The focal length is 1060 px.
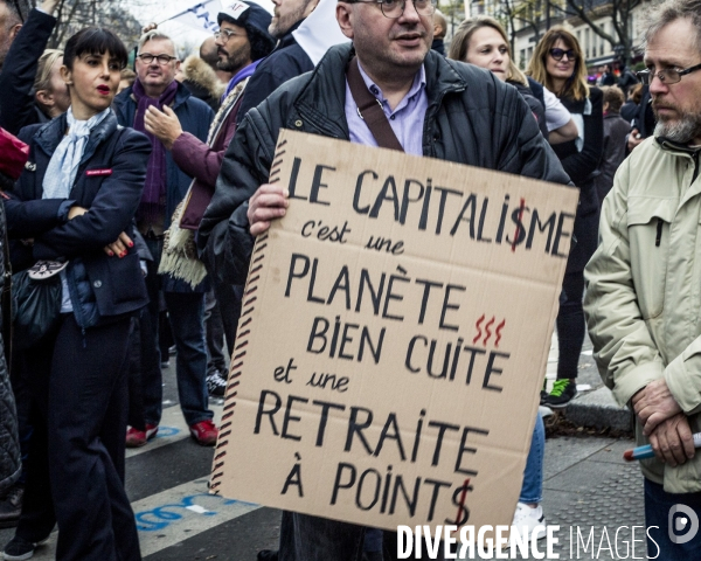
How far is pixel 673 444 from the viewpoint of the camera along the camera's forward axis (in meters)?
2.76

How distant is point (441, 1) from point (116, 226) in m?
44.8

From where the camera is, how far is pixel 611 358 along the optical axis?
2924 mm

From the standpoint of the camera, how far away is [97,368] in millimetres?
3934

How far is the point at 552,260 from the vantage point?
8.38ft

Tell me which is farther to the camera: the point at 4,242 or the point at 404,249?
the point at 4,242

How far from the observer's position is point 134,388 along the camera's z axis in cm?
554

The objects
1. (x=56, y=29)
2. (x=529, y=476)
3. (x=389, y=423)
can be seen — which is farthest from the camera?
(x=56, y=29)

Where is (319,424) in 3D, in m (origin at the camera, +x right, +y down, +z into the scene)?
(-0.08, 0.35, 2.58)

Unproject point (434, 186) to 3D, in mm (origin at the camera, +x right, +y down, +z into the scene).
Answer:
(204, -230, 2605)

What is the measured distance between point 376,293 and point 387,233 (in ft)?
0.50

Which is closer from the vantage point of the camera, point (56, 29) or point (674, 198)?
point (674, 198)

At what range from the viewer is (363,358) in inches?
101

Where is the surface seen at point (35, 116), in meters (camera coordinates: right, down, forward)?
(-1.49, -0.78, 5.05)

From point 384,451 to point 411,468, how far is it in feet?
0.25

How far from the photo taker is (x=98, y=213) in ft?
13.0

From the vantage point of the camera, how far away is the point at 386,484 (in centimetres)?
257

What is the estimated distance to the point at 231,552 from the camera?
4.43 metres

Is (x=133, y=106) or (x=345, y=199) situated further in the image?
(x=133, y=106)

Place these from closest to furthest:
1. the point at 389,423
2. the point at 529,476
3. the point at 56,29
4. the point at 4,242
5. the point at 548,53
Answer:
the point at 389,423 → the point at 4,242 → the point at 529,476 → the point at 548,53 → the point at 56,29

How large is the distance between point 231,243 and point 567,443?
3.30m

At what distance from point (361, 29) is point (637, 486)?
288 centimetres

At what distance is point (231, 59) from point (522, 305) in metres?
3.46
